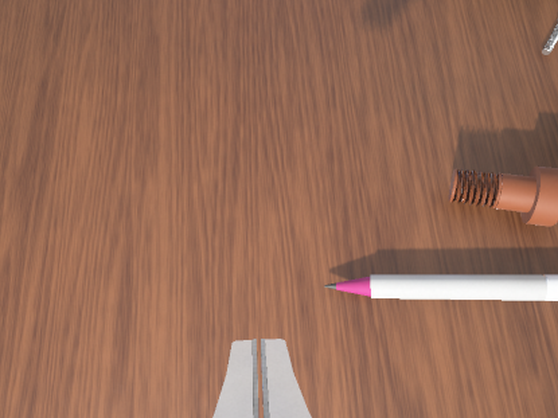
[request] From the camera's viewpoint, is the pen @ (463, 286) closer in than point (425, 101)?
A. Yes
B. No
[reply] A
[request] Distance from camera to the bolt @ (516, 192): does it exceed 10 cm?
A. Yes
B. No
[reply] A
